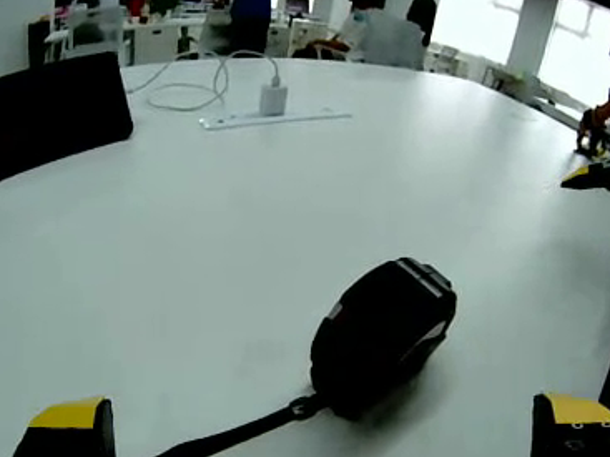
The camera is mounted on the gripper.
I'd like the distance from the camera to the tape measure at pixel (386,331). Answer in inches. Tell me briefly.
The z-distance from the camera to the tape measure at pixel (386,331) is 6.2 inches.

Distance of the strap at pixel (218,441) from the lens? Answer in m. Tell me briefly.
From the viewpoint of this photo, the strap at pixel (218,441) is 0.166 metres away.

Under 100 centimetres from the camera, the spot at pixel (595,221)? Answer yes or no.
Yes

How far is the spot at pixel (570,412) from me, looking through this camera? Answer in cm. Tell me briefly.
The estimated depth of the spot at pixel (570,412) from the camera is 7.1 centimetres.

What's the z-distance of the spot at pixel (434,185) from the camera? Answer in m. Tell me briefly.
Looking through the camera, the spot at pixel (434,185) is about 0.467 metres away.

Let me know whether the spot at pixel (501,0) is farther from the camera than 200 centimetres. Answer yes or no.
Yes

